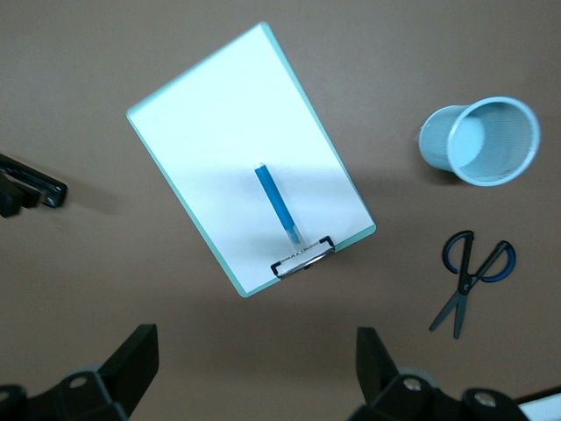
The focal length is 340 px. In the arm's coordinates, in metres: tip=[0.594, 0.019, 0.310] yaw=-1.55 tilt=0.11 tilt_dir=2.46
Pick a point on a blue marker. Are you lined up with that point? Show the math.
Blue marker: at (264, 175)
Spot straight below the gripper: (288, 210)
Error right in the image ≈ -0.032 m
Error up in the image ≈ 0.048 m
Image right, in the arm's axes = (cos(yaw), sin(yaw)) = (cos(-1.55), sin(-1.55)) = (0.021, -1.000)
Image up, in the arm's axes = (-sin(yaw), cos(yaw)) = (1.000, 0.021)
Move = error right * image right + error up * image up = -0.032 * (0.021, -1.000) + 0.048 * (1.000, 0.021) = (0.047, 0.033) m
New position = tip + move = (0.594, 0.019) + (0.047, 0.033) = (0.641, 0.052) m
Distance to move = sqrt(0.047^2 + 0.033^2) = 0.057 m
Lined up (within 0.02 m)? 0.057 >= 0.02, so no
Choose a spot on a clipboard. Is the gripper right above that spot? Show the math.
Clipboard: at (238, 111)
Spot straight below the gripper: (288, 210)
Error right in the image ≈ -0.065 m
Error up in the image ≈ 0.131 m
Image right, in the arm's axes = (cos(yaw), sin(yaw)) = (cos(-1.55), sin(-1.55)) = (0.021, -1.000)
Image up, in the arm's axes = (-sin(yaw), cos(yaw)) = (1.000, 0.021)
Move = error right * image right + error up * image up = -0.065 * (0.021, -1.000) + 0.131 * (1.000, 0.021) = (0.130, 0.068) m
New position = tip + move = (0.594, 0.019) + (0.130, 0.068) = (0.724, 0.087) m
Distance to move = sqrt(0.130^2 + 0.068^2) = 0.147 m
Lined up (within 0.02 m)? 0.147 >= 0.02, so no
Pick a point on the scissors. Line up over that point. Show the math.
Scissors: at (468, 280)
Spot straight below the gripper: (288, 210)
Error right in the image ≈ 0.252 m
Error up in the image ≈ -0.099 m
Image right, in the arm's axes = (cos(yaw), sin(yaw)) = (cos(-1.55), sin(-1.55)) = (0.021, -1.000)
Image up, in the arm's axes = (-sin(yaw), cos(yaw)) = (1.000, 0.021)
Move = error right * image right + error up * image up = 0.252 * (0.021, -1.000) + (-0.099) * (1.000, 0.021) = (-0.094, -0.254) m
New position = tip + move = (0.594, 0.019) + (-0.094, -0.254) = (0.500, -0.235) m
Distance to move = sqrt((-0.094)^2 + (-0.254)^2) = 0.271 m
Lined up already (within 0.02 m)? 0.271 >= 0.02, so no
